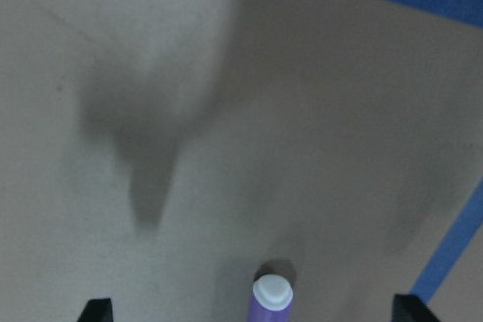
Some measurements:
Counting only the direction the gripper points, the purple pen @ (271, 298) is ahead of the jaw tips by 0.8 cm.
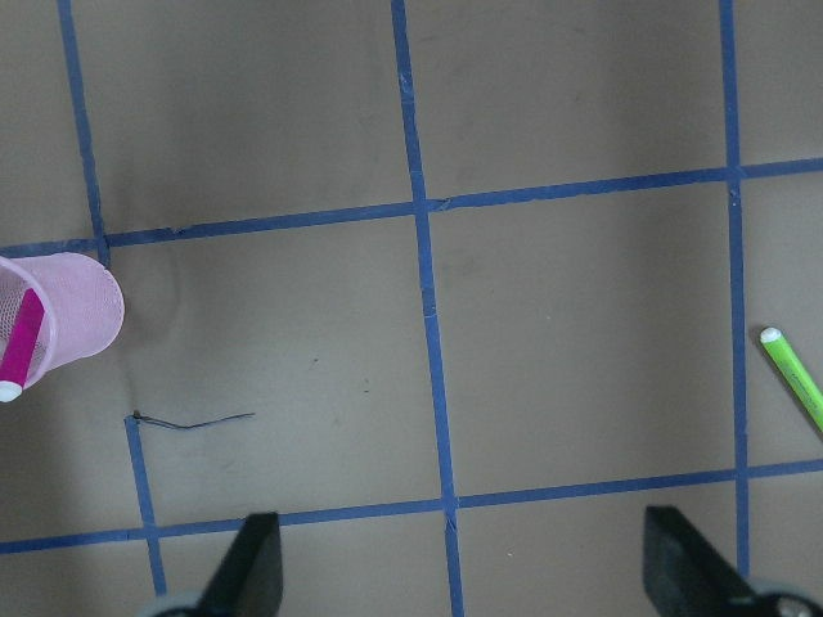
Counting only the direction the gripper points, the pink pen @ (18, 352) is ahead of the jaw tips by 20.3 cm.
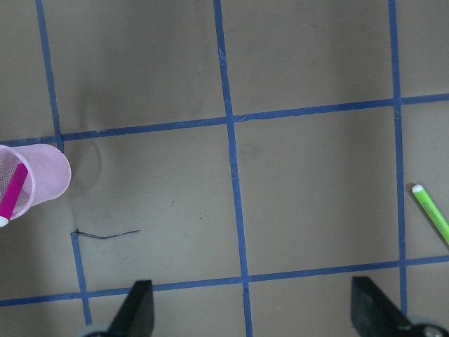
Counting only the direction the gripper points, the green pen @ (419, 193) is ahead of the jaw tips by 30.5 cm.
